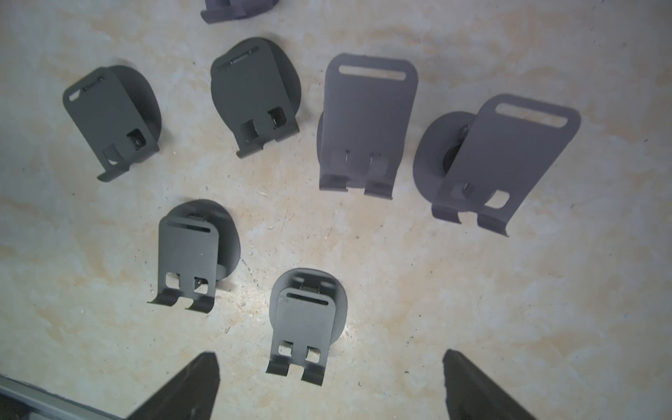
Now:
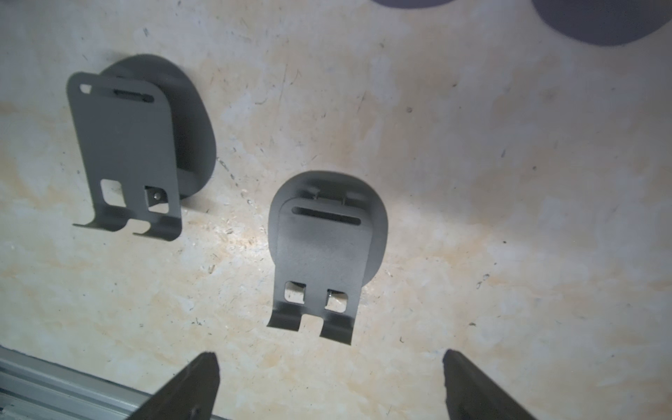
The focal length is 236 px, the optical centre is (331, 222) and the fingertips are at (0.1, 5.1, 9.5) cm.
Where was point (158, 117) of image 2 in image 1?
[210, 239]
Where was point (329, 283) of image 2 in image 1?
[308, 342]
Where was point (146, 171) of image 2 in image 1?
[196, 268]
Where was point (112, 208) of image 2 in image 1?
[169, 289]
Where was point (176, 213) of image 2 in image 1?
[212, 294]
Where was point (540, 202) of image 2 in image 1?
[438, 292]
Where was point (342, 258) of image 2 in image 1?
[317, 325]
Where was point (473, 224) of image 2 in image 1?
[399, 303]
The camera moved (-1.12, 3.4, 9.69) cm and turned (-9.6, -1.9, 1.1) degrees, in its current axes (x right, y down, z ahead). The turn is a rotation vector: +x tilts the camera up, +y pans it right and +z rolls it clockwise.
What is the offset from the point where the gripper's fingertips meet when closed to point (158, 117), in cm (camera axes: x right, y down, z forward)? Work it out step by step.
In image 1: (210, 239)
Lens distortion: small, but non-square pixels can throw off triangulation
Depth: about 13.2 cm
Right of the camera: about -9.7 cm
Down from the camera: about -5.5 cm
Offset = (right, down, depth) - fingertips = (-9.7, -5.5, 13.2) - (0.1, 5.1, 9.5) = (-9.8, -10.6, 3.7) cm
Between the fingers? no
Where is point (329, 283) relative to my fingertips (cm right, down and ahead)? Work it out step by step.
In image 1: (308, 342)
Lens distortion: small, but non-square pixels can throw off triangulation
Depth: about 15.5 cm
Right of the camera: about -0.1 cm
Down from the camera: about 3.8 cm
Offset = (right, down, depth) - fingertips = (-0.1, 3.8, 15.5) - (0.1, 5.1, 9.5) = (-0.2, -1.3, 6.0) cm
Between the fingers? no
